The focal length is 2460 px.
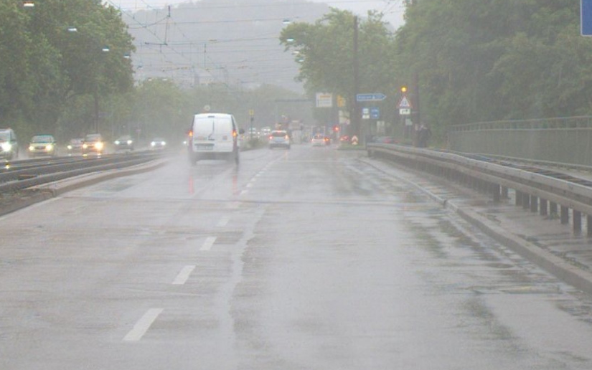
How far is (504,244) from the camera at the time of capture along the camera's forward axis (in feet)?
90.8

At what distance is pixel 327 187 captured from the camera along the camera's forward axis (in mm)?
27869

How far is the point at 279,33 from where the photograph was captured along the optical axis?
1092 inches

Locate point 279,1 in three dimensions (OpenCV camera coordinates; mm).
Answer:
(-183, -2059, 27737)

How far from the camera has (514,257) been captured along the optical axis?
27741 mm

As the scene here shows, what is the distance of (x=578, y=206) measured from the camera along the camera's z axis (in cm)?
3309

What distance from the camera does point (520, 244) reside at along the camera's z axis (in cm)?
2768

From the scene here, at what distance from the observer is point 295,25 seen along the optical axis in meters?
27.7

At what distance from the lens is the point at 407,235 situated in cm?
2778

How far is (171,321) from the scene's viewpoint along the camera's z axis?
725 inches
